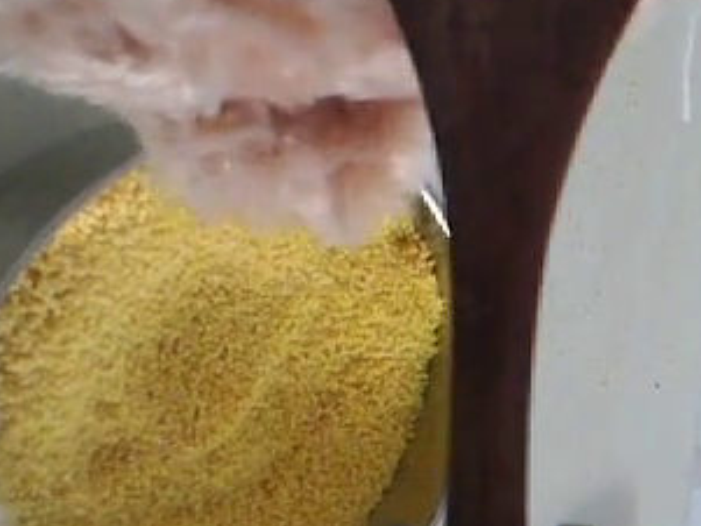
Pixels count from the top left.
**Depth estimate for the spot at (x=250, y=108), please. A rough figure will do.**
156 millimetres

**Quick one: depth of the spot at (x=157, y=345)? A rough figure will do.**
248 millimetres

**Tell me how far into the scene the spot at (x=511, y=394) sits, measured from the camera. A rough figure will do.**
99 millimetres

